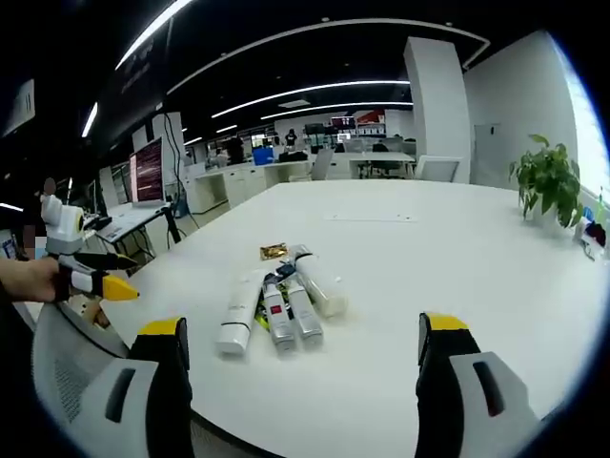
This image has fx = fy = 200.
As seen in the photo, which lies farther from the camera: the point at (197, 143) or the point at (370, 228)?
point at (197, 143)
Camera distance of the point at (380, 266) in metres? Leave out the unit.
0.369
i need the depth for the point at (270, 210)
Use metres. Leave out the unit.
0.790
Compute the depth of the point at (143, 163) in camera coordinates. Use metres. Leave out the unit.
0.584
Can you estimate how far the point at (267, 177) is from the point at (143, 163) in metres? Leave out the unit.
2.270
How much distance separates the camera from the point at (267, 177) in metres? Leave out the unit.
2.799
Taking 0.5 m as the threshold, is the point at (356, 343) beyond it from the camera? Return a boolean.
false
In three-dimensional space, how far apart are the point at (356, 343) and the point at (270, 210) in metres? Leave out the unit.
0.638
